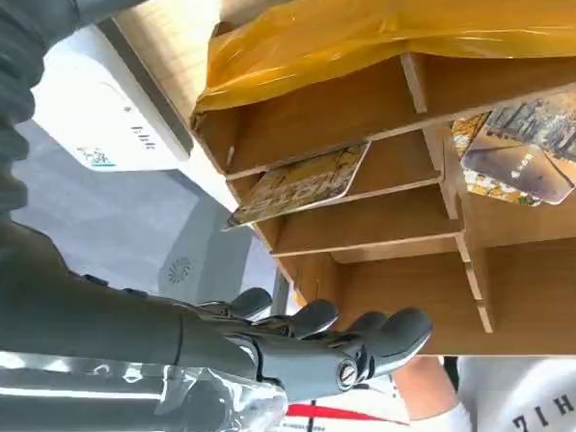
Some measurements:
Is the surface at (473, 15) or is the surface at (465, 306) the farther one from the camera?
The surface at (465, 306).

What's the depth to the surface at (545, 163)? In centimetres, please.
18.5 centimeters.

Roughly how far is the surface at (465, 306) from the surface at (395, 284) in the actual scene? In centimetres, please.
4.4 centimeters.

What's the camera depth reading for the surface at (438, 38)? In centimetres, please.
13.4 centimeters.

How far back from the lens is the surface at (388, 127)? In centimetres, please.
15.7 centimeters.

